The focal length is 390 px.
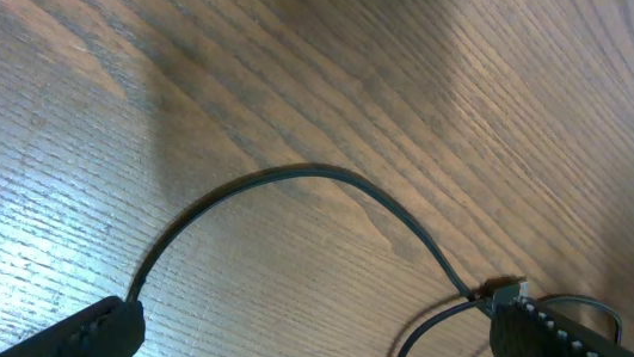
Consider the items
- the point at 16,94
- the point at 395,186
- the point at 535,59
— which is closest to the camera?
the point at 16,94

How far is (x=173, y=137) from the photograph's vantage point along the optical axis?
17.8 centimetres

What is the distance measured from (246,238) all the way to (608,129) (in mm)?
273

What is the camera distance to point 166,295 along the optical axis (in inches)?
7.42

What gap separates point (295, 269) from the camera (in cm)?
21.0

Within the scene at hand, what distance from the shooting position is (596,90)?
0.27 metres

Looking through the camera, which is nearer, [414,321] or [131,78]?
[131,78]

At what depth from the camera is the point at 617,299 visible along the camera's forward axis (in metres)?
0.32

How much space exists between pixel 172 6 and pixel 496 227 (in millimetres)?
230

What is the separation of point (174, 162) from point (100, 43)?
2.27 inches

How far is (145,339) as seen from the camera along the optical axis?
18.8 cm

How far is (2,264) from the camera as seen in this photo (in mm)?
162

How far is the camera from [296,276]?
21.1 cm

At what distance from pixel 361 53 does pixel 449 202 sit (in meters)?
0.11

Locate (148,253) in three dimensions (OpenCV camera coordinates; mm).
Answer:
(-79, 35, 182)

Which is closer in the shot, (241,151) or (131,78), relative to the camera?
(131,78)

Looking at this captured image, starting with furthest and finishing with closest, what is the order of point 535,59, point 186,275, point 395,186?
point 535,59
point 395,186
point 186,275

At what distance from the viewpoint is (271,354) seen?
0.702 ft

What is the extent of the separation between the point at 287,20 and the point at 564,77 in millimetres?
194

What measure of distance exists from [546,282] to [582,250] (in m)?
0.04

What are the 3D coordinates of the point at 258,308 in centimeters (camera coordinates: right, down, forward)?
(-3.1, 7.0, 20.7)

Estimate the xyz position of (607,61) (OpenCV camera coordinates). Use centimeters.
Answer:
(20.5, -8.3, 27.0)

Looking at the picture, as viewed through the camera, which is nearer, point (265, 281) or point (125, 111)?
point (125, 111)
